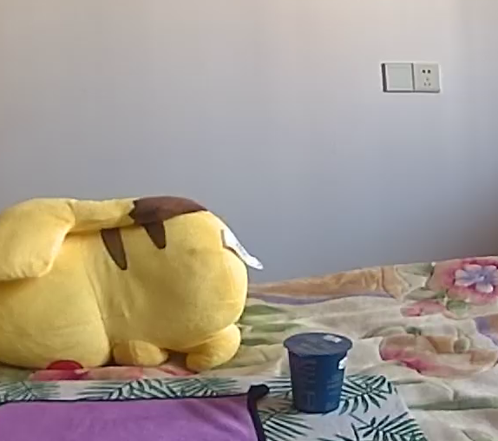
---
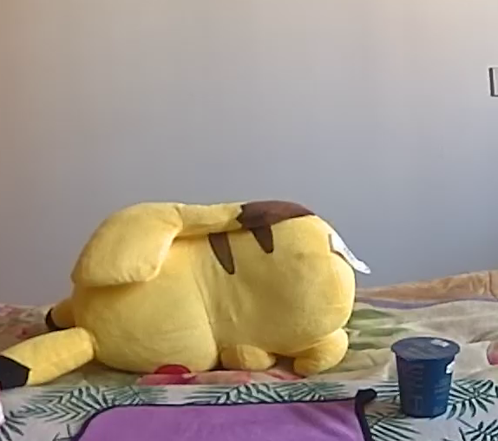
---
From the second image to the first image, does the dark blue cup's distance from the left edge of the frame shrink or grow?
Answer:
Shrink.
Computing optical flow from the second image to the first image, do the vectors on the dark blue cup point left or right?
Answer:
Left.
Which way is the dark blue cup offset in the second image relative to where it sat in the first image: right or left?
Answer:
Right.
